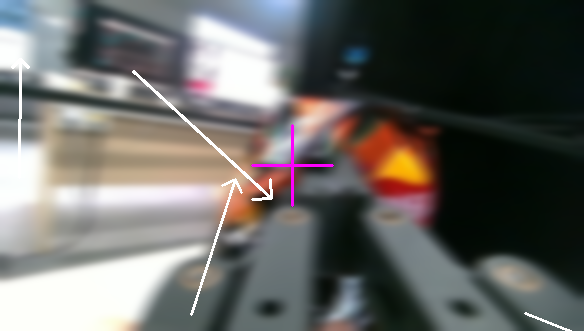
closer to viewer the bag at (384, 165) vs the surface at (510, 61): bag at (384, 165)
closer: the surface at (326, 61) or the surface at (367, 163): surface at (367, 163)
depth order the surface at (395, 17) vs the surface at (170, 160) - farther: surface at (170, 160)
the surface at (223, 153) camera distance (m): 1.82
